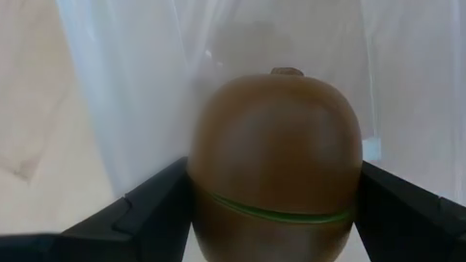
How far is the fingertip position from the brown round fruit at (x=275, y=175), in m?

0.029

